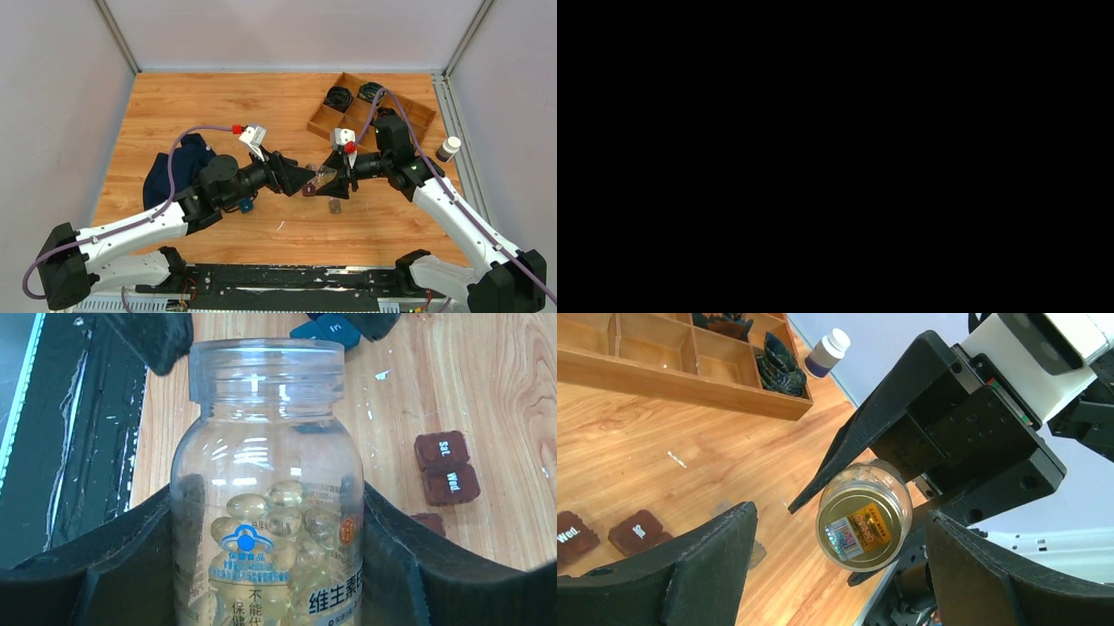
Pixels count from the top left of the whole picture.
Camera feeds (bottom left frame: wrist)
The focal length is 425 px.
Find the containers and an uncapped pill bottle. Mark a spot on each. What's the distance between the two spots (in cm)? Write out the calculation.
Containers: pixel (446, 469), depth ≈ 33.3 cm
Uncapped pill bottle: pixel (266, 618), depth ≈ 9.2 cm
Gap across the image ≈ 12.9 cm
Depth gap = 33.3 - 9.2 = 24.1 cm
Distance = √(gap across the image² + depth gap²) = √(12.9² + 24.1²) = 27.3 cm
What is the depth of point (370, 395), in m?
0.387
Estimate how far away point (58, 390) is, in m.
0.407
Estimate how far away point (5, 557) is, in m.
0.347
